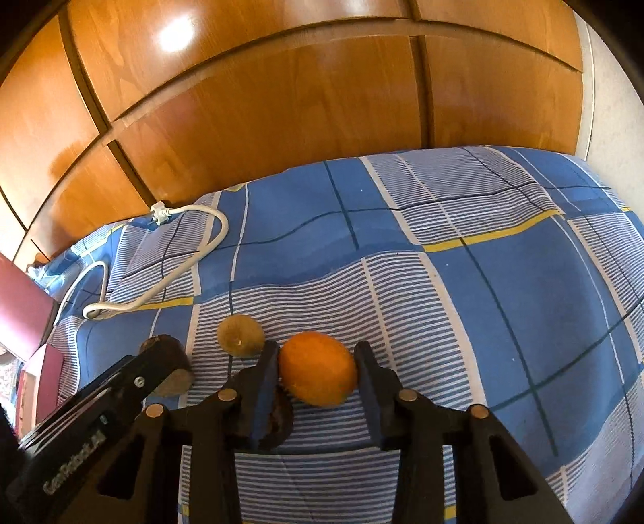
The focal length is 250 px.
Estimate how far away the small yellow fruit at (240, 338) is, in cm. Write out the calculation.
Actual size ≈ 2.4 cm
Opposite edges: (240, 314), (240, 357)
Size in pixels = 357 - 314 = 43 px
Distance from the camera = focal length · actual size / size in pixels = 250 · 2.4 / 43 = 14.0 cm
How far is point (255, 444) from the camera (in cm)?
6.2
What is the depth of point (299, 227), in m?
0.189
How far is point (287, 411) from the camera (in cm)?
10.3
